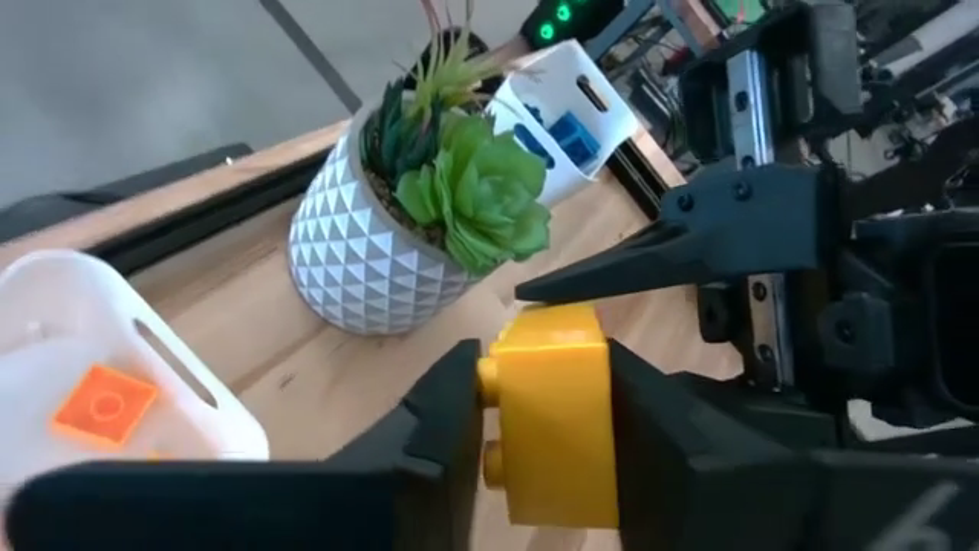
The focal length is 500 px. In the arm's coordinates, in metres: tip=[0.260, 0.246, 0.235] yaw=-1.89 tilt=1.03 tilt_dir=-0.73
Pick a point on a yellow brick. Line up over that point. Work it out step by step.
Yellow brick: at (554, 412)
Going straight down, the gripper lands at: (271, 504)
Offset right in the picture ~ -0.009 m (as if seen from straight overhead; perspective puts the point's pixel right of the landing spot)
Offset up in the picture ~ -0.015 m (as if seen from straight overhead; perspective puts the point's pixel above the landing spot)
Picture right, in the arm's axes = (cos(yaw), sin(yaw)) = (cos(-1.89), sin(-1.89)) = (-0.314, -0.949)
Picture up, in the arm's axes = (-sin(yaw), cos(yaw)) = (0.949, -0.314)
Move = offset right * picture right + offset up * picture up = -0.009 * (-0.314, -0.949) + (-0.015) * (0.949, -0.314) = (-0.011, 0.013) m
Goal = tip + move = (0.260, 0.246) + (-0.011, 0.013) = (0.249, 0.259) m
Distance to move = sqrt((-0.011)**2 + 0.013**2) = 0.017 m
Lined up before moving (within 0.02 m)? 0.017 < 0.02, so yes
